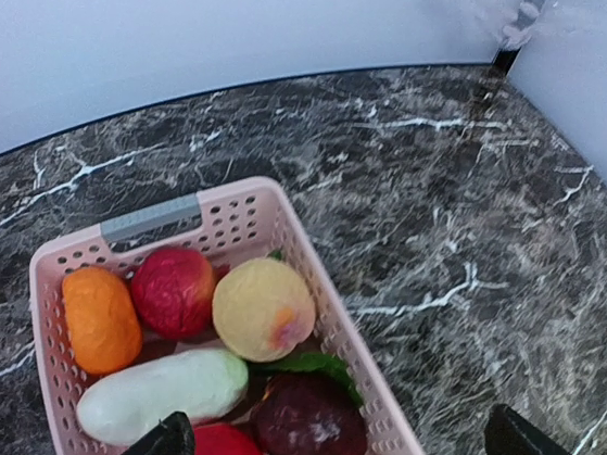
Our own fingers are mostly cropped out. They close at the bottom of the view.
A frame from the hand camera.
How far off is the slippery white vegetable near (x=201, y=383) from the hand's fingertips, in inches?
From the fingertips, the distance to the slippery white vegetable near (x=201, y=383) comes to 6.7 in.
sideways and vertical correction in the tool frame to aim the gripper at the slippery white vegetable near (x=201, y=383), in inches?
The in-plane displacement from the gripper axis to the slippery white vegetable near (x=201, y=383) amounts to 3.6 in to the left and 3.8 in down.
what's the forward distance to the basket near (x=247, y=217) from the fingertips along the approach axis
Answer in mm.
Ignoring sideways offset, the basket near (x=247, y=217) is ahead of the fingertips along the tool axis by 227 mm.
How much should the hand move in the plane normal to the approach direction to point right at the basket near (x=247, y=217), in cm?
To center the basket near (x=247, y=217) on the tool axis, the gripper moves 7.6 cm to the left and 2.5 cm down.
